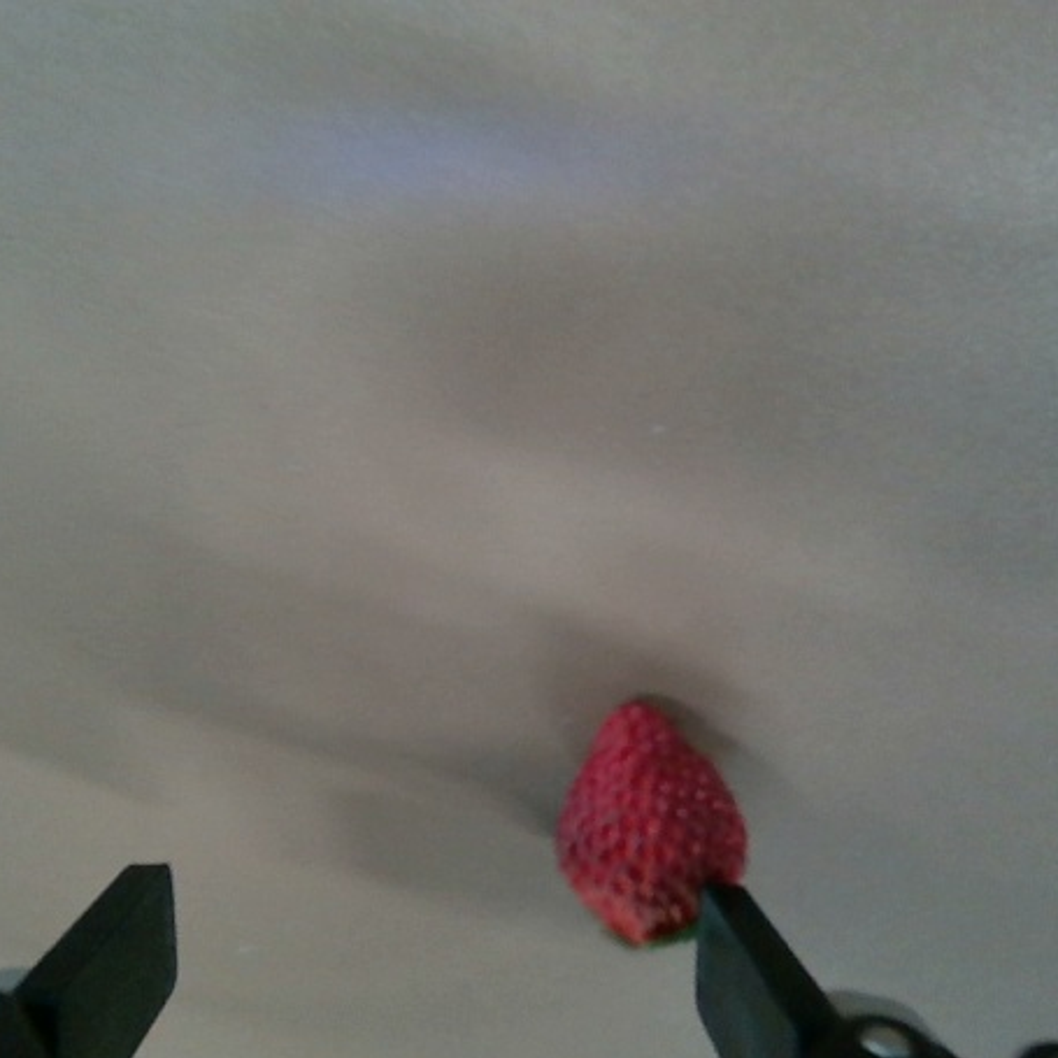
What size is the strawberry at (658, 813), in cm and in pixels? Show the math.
True span ~ 3.1 cm
Edge pixels: (578, 894), (710, 762)
Span in the image = sqrt((710 - 578)**2 + (894 - 762)**2) = 187 px
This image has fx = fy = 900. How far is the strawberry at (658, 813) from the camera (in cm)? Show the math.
Depth = focal length * true span / span in the image = 900 * 3.1 / 187 = 14.9 cm
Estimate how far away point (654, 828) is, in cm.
14.1
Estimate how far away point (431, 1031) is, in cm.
20.5
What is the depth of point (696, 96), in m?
0.116
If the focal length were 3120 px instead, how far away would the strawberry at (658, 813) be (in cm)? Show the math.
Depth = focal length * true span / span in the image = 3120 * 3.1 / 187 = 51.7 cm
